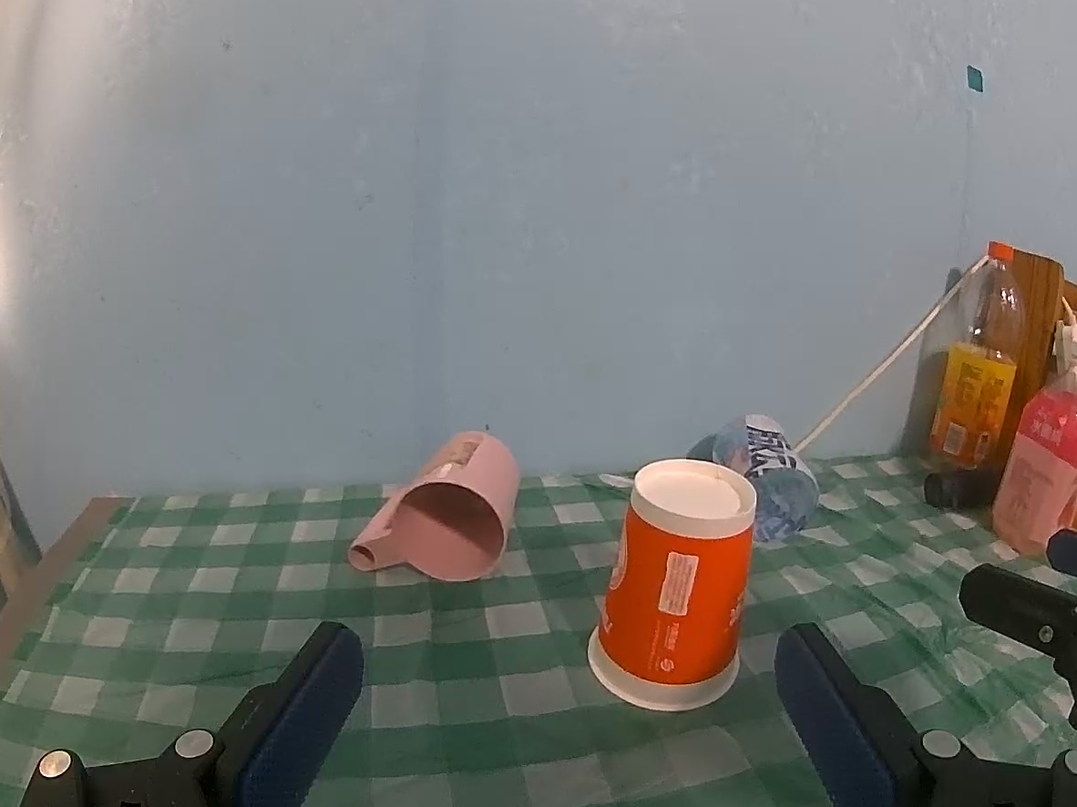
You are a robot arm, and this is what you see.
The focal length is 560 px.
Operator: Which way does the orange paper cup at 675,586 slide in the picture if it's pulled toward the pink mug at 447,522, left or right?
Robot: left
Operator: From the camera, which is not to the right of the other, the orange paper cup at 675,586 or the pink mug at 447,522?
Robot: the pink mug
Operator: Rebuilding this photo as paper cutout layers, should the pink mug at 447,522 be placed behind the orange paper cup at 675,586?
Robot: yes
